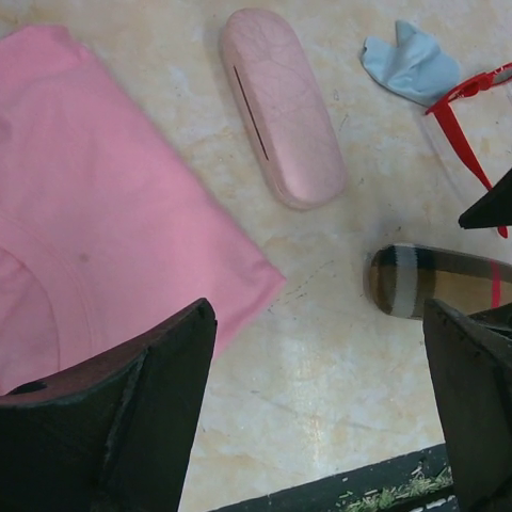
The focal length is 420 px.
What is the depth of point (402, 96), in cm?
40.3
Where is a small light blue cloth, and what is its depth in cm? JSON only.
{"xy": [414, 69], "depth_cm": 39.2}
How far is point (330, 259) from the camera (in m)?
0.339
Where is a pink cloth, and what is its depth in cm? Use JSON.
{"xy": [99, 237], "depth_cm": 25.0}
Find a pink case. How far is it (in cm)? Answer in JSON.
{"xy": [272, 80], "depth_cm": 30.3}
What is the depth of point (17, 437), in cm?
5.3
